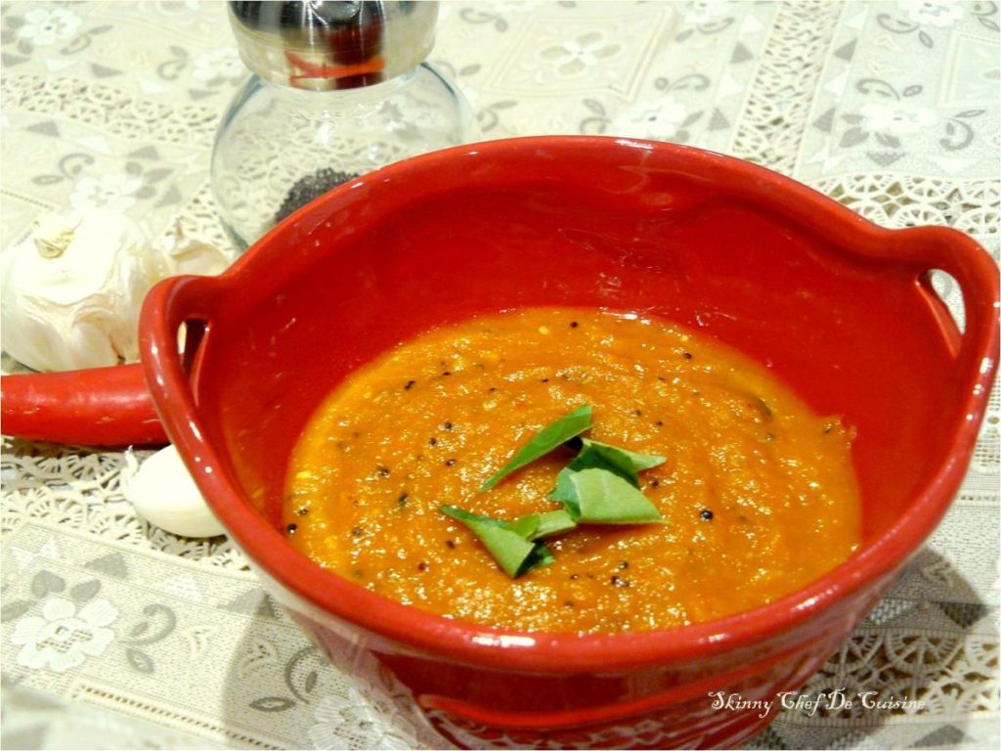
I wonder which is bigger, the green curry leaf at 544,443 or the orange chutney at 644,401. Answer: orange chutney
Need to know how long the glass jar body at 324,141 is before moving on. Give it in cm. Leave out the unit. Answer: 6.7
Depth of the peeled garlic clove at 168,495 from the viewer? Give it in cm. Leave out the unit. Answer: 31.5
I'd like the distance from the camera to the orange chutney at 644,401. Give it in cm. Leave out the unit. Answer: 30.5
